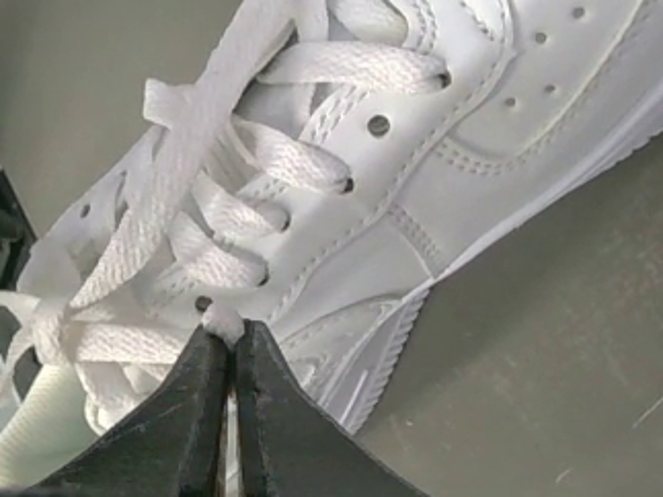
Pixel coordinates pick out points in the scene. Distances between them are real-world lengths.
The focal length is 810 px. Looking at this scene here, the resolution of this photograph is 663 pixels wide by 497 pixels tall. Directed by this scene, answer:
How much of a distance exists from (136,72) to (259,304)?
8.27 inches

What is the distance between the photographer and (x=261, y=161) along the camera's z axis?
151 millimetres

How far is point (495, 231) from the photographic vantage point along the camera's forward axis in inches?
6.93

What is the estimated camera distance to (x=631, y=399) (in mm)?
209

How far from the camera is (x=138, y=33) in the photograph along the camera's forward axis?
0.332 m

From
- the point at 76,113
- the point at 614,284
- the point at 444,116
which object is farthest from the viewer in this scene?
the point at 76,113

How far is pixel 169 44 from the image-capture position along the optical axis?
1.042 ft

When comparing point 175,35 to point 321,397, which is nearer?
point 321,397

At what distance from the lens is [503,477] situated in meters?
0.244

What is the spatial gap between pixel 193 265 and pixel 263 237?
15mm

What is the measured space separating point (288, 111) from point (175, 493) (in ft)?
0.305

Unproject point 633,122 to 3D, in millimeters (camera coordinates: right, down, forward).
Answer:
(58, -25, 161)

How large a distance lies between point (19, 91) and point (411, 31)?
1.161 feet

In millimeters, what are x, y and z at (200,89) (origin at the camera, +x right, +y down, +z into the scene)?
(-25, -30, 151)

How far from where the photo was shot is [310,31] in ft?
0.506

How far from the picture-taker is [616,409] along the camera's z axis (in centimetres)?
21.2

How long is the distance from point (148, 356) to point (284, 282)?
32 millimetres

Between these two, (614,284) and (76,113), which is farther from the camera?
(76,113)

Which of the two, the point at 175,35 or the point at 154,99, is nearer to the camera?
the point at 154,99

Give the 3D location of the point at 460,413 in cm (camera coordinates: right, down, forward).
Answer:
(3.9, 5.0, 25.0)

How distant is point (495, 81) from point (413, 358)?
0.136 metres

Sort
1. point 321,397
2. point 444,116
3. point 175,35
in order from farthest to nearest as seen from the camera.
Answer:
point 175,35, point 321,397, point 444,116

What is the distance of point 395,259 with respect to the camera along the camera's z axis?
0.167m
